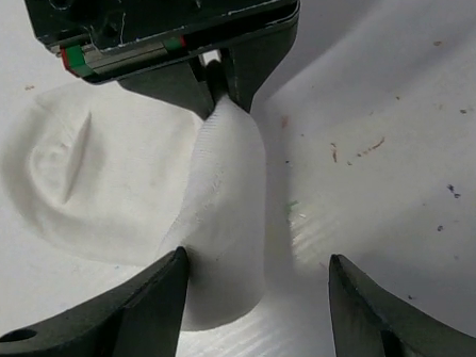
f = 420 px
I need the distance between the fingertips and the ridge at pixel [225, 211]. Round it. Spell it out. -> one inch
